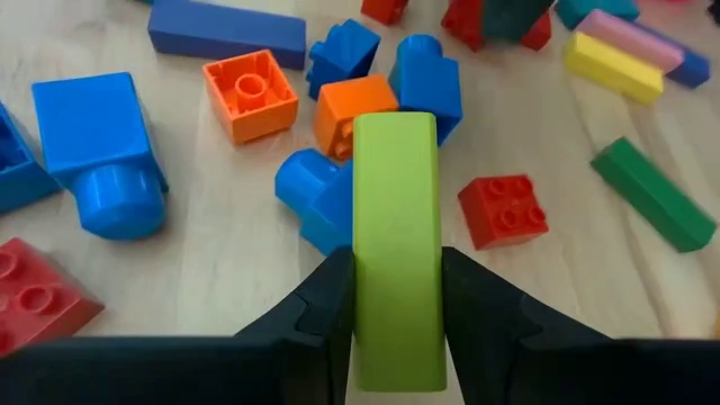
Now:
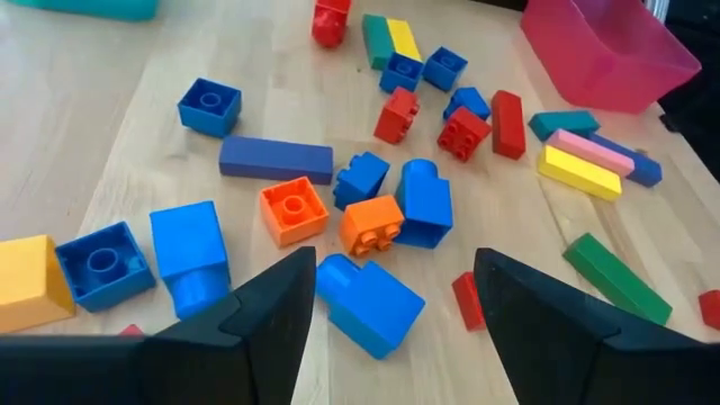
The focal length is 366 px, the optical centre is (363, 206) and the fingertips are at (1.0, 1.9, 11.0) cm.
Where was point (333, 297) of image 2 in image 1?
[304, 204]
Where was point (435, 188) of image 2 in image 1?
[440, 69]
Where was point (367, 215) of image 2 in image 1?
[349, 99]
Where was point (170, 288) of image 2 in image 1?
[70, 188]
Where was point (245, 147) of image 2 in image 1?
[185, 14]
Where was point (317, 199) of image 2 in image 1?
[283, 79]
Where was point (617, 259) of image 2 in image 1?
[653, 167]
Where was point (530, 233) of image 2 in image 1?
[552, 135]
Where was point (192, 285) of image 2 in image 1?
[104, 184]
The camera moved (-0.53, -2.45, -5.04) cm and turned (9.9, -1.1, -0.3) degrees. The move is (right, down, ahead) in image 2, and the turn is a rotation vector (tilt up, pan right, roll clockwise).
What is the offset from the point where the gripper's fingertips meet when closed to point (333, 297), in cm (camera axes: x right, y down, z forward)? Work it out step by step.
Match in image 1: (304, 204)
Lens distortion: small
With the camera's turn undone = (304, 204) rotated by (-9.9, 1.1, 0.3) degrees = (310, 267)
Disparity in y = 267 - 297 = -30 px
Pixels from centre = 267 - 206 = 61 px
Depth = (focal length · move down - pixels from centre · move ahead) / disparity = (366 · (-2.45) - 61 · (-5.04)) / (-30) = (-896.7 - (-307.44)) / (-30) = -589.26 / (-30) = 19.6 cm
Right of the camera = (x - centre x) · depth / focal length = (333 - 363) · 19.6 / 366 = -1.6 cm
Down from the camera = (y - centre y) · depth / focal length = (297 - 206) · 19.6 / 366 = 4.9 cm
Offset = (right, down, depth) - fingertips = (-1.6, 4.9, 19.6) - (1.0, 1.9, 11.0) = (-2.6, 3.0, 8.6) cm
Would closing now pinch that exact spot? no
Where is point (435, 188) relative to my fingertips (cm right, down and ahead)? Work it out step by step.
Match in image 1: (440, 69)
Lens distortion: small
With the camera's turn undone = (440, 69) rotated by (-9.9, 1.1, 0.3) degrees = (444, 137)
Disparity in y = 137 - 188 = -51 px
Pixels from centre = 137 - 206 = -69 px
Depth = (focal length · move down - pixels from centre · move ahead) / disparity = (366 · (-2.45) - (-69) · (-5.04)) / (-51) = (-896.7 - 347.76) / (-51) = -1244.46 / (-51) = 24.4 cm
Right of the camera = (x - centre x) · depth / focal length = (435 - 363) · 24.4 / 366 = 4.8 cm
Down from the camera = (y - centre y) · depth / focal length = (188 - 206) · 24.4 / 366 = -1.2 cm
Offset = (right, down, depth) - fingertips = (4.8, -1.2, 24.4) - (1.0, 1.9, 11.0) = (3.8, -3.1, 13.4) cm
Would closing now pinch that exact spot? no
